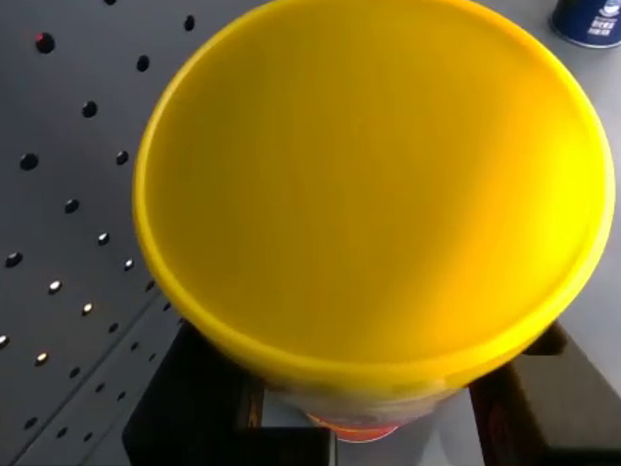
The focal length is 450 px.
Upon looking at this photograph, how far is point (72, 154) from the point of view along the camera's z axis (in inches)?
6.17

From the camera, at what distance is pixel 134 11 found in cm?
15.1

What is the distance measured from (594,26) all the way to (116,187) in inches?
14.82

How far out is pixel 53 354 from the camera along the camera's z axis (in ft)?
0.621

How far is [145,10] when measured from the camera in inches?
6.08

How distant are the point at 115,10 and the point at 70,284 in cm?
10.5

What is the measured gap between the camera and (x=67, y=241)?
17.1 cm

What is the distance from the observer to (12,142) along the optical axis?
5.43 inches

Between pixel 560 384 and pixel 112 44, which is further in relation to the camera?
pixel 112 44

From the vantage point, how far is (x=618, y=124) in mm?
315

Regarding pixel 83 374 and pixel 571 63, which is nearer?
pixel 83 374

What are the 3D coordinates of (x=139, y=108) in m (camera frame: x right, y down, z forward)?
(-0.065, -0.048, 0.171)

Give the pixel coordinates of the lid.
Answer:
(372, 176)

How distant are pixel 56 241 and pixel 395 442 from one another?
18.2cm

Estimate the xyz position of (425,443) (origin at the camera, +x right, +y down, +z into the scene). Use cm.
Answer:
(5.8, 10.6, 21.9)

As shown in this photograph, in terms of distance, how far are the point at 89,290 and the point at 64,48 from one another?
0.325 ft

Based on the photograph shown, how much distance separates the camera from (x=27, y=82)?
5.26 inches

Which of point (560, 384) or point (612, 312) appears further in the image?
point (612, 312)
